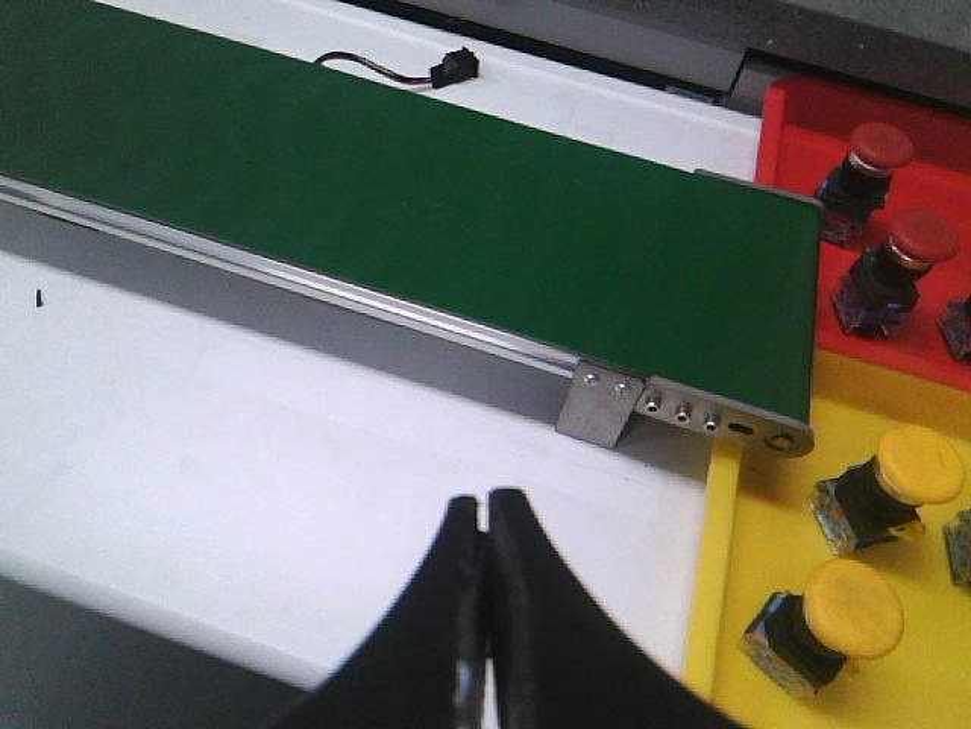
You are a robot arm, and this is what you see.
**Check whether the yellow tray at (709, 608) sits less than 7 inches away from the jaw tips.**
no

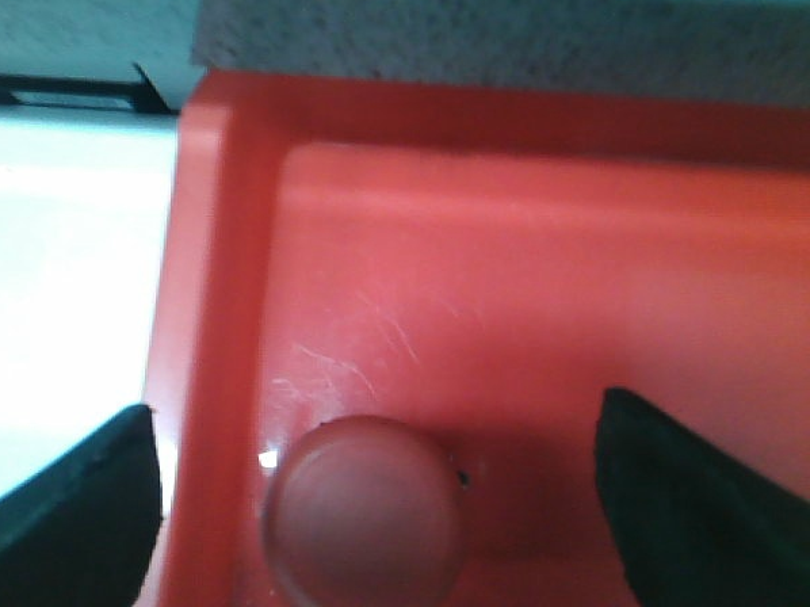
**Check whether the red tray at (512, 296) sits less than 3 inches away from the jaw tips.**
no

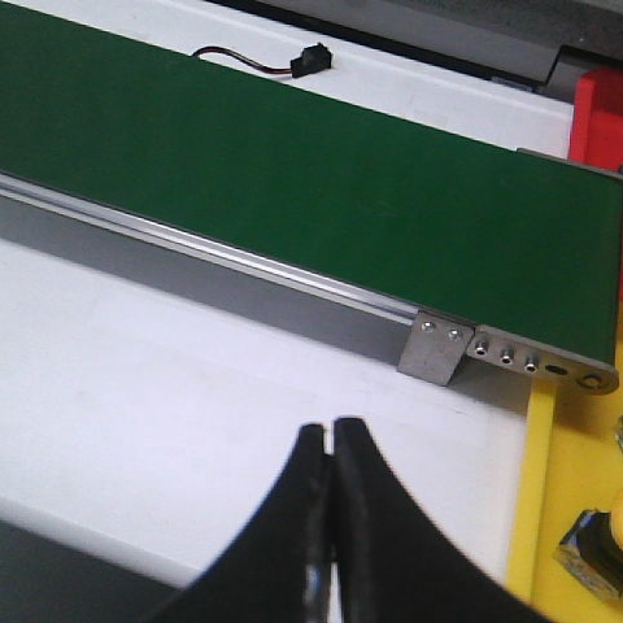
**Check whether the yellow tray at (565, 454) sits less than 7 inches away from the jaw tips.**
no

